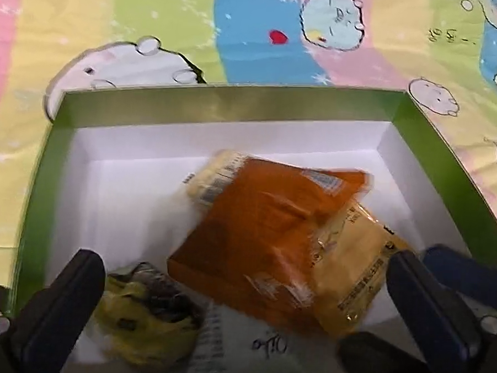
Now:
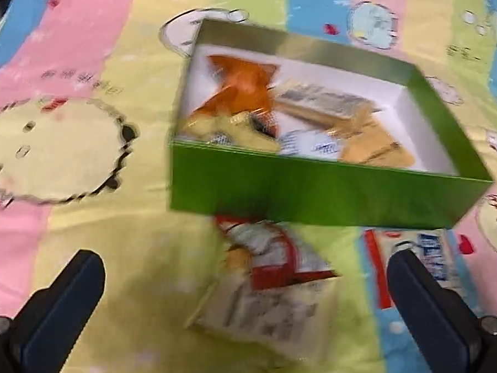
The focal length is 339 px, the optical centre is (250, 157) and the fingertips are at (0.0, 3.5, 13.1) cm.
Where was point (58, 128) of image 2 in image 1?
out of view
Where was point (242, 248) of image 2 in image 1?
out of view
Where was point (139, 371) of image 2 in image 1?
out of view
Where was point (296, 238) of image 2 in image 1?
out of view
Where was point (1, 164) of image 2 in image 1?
out of view
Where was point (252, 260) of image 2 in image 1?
out of view
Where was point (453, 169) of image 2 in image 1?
[465, 245]
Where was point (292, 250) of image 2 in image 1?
out of view
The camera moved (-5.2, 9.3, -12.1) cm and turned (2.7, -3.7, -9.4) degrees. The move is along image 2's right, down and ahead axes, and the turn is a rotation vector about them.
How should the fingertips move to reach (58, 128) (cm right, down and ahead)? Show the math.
Same point in image 1: out of view, so can't triangulate
Estimated depth ≈ 26.5 cm
Right of the camera ≈ -16.9 cm
Down from the camera ≈ -2.6 cm
From the fingertips = (right, down, depth) − fingertips = (-16.9, -2.6, 26.5) − (0.0, 3.5, 13.1) = (-16.9, -6.1, 13.4) cm
Would closing now pinch that exact spot? no
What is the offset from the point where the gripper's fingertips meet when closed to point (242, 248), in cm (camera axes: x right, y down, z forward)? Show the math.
Same point in image 1: out of view, so can't triangulate
Estimated depth ≈ 21.7 cm
Right of the camera ≈ -0.5 cm
Down from the camera ≈ 6.0 cm
From the fingertips = (right, down, depth) − fingertips = (-0.5, 6.0, 21.7) − (0.0, 3.5, 13.1) = (-0.5, 2.5, 8.6) cm
Would closing now pinch that exact spot? no
